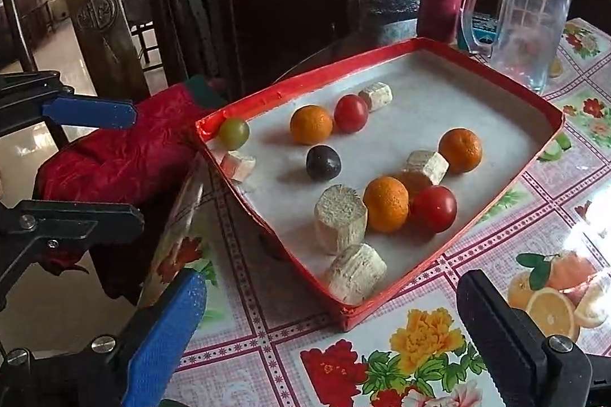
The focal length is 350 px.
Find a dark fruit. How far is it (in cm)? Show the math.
Location: (321, 163)
Edge pixels: (323, 145), (323, 181)
Size in pixels = 181 - 145 = 36 px
Physical size ~ 2.7 cm
Depth = focal length * physical size / size in pixels = 350 * 2.7 / 36 = 26.3 cm
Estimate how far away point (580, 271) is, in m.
0.199
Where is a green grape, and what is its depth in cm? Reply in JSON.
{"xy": [234, 131], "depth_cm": 27.7}
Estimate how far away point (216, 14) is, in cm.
109.8
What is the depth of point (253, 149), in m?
0.288
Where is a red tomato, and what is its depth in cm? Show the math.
Location: (349, 116)
Edge pixels: (346, 133), (356, 95)
Size in pixels = sqrt((356 - 346)**2 + (133 - 95)**2) = 39 px
Physical size ~ 3.3 cm
Depth = focal length * physical size / size in pixels = 350 * 3.3 / 39 = 29.6 cm
